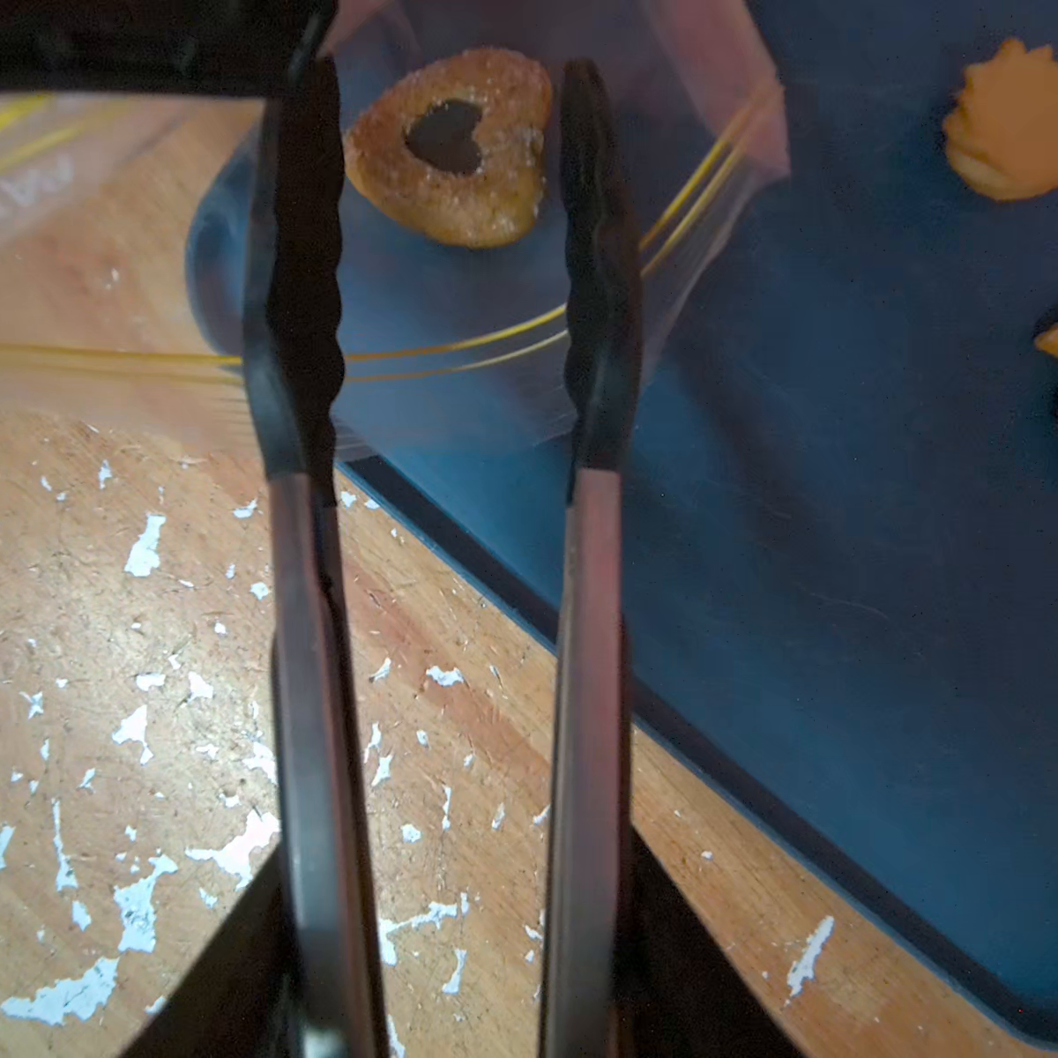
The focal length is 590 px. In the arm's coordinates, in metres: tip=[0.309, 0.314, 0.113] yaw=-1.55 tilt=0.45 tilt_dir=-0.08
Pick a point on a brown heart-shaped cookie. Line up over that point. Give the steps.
Brown heart-shaped cookie: pixel (453, 146)
Spot straight below the gripper: (450, 678)
Gap right in the image ≈ 0.000 m
Gap up in the image ≈ 0.148 m
Image right, in the arm's axes = (cos(yaw), sin(yaw)) = (cos(-1.55), sin(-1.55)) = (0.021, -1.000)
Image up, in the arm's axes = (-sin(yaw), cos(yaw)) = (1.000, 0.021)
Move = gap right * image right + gap up * image up = 0.000 * (0.021, -1.000) + 0.148 * (1.000, 0.021) = (0.148, 0.003) m
Goal = tip + move = (0.309, 0.314) + (0.148, 0.003) = (0.457, 0.317) m
Distance to move = sqrt(0.148^2 + 0.003^2) = 0.148 m
Lined up to begin with (within 0.02 m)? 0.148 >= 0.02, so no
